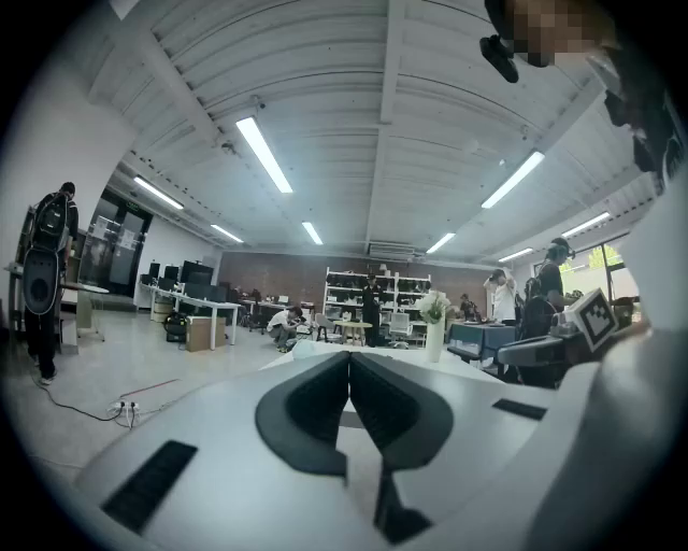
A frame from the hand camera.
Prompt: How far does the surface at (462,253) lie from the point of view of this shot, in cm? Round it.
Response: roughly 454 centimetres

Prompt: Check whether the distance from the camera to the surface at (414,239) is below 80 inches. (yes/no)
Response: no

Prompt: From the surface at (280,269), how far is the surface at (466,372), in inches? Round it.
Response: roughly 208 inches

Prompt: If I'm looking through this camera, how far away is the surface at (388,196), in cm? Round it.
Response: roughly 269 centimetres

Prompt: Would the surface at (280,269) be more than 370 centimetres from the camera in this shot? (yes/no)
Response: yes

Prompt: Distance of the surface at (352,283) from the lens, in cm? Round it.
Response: roughly 462 centimetres

